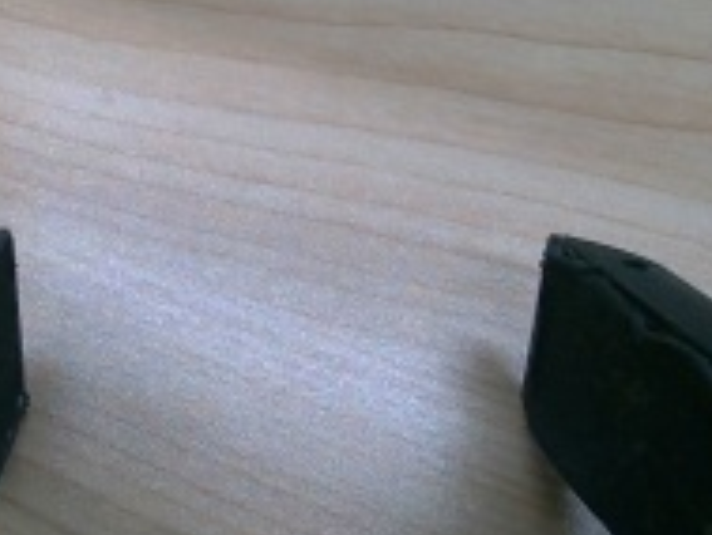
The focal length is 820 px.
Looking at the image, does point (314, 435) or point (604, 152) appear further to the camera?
point (604, 152)

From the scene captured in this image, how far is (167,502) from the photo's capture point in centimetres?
9.7

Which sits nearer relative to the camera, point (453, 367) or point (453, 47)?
point (453, 367)

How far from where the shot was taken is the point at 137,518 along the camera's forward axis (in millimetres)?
95

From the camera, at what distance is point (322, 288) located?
11.4 centimetres

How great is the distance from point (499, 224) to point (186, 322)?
0.156 feet

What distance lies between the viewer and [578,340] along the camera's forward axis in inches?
3.43

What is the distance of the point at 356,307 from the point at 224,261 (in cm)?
1.9

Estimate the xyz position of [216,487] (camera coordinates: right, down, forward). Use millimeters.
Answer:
(-17, 27, 99)

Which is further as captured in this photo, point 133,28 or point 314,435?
point 133,28

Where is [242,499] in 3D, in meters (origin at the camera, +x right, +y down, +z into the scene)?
(-0.014, 0.028, 0.099)

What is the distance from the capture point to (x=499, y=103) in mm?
135

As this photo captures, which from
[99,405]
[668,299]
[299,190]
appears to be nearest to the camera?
[668,299]

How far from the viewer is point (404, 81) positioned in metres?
0.135

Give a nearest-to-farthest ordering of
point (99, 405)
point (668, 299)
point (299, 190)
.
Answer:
point (668, 299), point (99, 405), point (299, 190)

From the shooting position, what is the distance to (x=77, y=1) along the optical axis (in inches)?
5.23

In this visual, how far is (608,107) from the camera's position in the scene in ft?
0.453

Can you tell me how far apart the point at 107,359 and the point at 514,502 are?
5.4cm

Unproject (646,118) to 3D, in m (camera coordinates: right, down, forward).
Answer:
(0.044, -0.023, 0.138)

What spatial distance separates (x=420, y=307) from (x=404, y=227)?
0.50 inches

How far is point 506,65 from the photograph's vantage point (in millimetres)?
139

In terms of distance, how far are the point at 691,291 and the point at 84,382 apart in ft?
0.229
